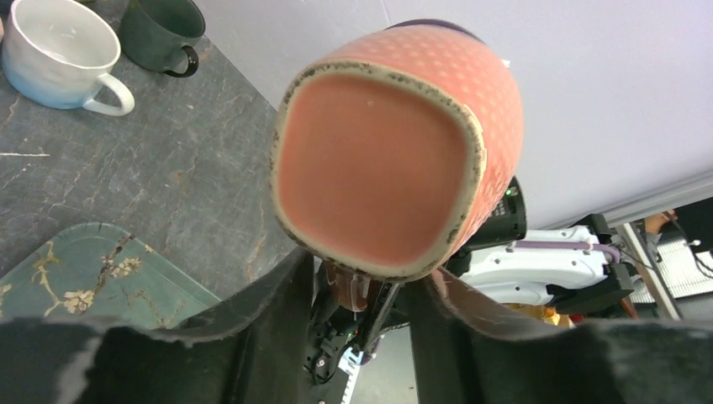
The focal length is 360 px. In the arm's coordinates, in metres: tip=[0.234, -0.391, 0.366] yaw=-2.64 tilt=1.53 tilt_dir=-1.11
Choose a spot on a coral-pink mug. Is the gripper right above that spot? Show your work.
Coral-pink mug: at (397, 139)
Going straight down, the gripper lands at: (109, 373)
Gap right in the picture ≈ -0.046 m, ignoring height (the point only appears right of the landing spot because of the viewpoint)
Gap up in the picture ≈ -0.015 m, ignoring height (the point only appears above the landing spot because of the viewpoint)
Picture right, in the arm's axes = (cos(yaw), sin(yaw)) = (cos(-2.64), sin(-2.64)) = (-0.877, -0.481)
Picture up, in the arm's axes = (-sin(yaw), cos(yaw)) = (0.481, -0.877)
Move = gap right × picture right + gap up × picture up = -0.046 × (-0.877, -0.481) + (-0.015) × (0.481, -0.877) = (0.033, 0.035) m
New position = tip + move = (0.234, -0.391) + (0.033, 0.035) = (0.267, -0.356) m
Length of the move = √(0.033² + 0.035²) = 0.048 m
Lined up (within 0.02 m)? 0.048 ≥ 0.02, so no
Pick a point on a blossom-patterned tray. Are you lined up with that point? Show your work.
Blossom-patterned tray: at (95, 273)
Going straight down, the gripper lands at: (109, 373)
Gap right in the picture ≈ -0.047 m
Gap up in the picture ≈ 0.089 m
Picture right, in the arm's axes = (cos(yaw), sin(yaw)) = (cos(-2.64), sin(-2.64)) = (-0.877, -0.481)
Picture up, in the arm's axes = (-sin(yaw), cos(yaw)) = (0.481, -0.877)
Move = gap right × picture right + gap up × picture up = -0.047 × (-0.877, -0.481) + 0.089 × (0.481, -0.877) = (0.084, -0.055) m
New position = tip + move = (0.234, -0.391) + (0.084, -0.055) = (0.318, -0.446) m
Length of the move = √(0.084² + (-0.055)²) = 0.100 m
Lined up (within 0.02 m)? 0.100 ≥ 0.02, so no
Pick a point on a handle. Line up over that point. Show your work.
Handle: at (92, 105)
Going straight down, the gripper lands at: (109, 373)
Gap right in the picture ≈ -0.123 m
Gap up in the picture ≈ 0.269 m
Picture right, in the arm's axes = (cos(yaw), sin(yaw)) = (cos(-2.64), sin(-2.64)) = (-0.877, -0.481)
Picture up, in the arm's axes = (-sin(yaw), cos(yaw)) = (0.481, -0.877)
Move = gap right × picture right + gap up × picture up = -0.123 × (-0.877, -0.481) + 0.269 × (0.481, -0.877) = (0.237, -0.177) m
New position = tip + move = (0.234, -0.391) + (0.237, -0.177) = (0.471, -0.568) m
Length of the move = √(0.237² + (-0.177)²) = 0.296 m
Already lined up (within 0.02 m)? 0.296 ≥ 0.02, so no
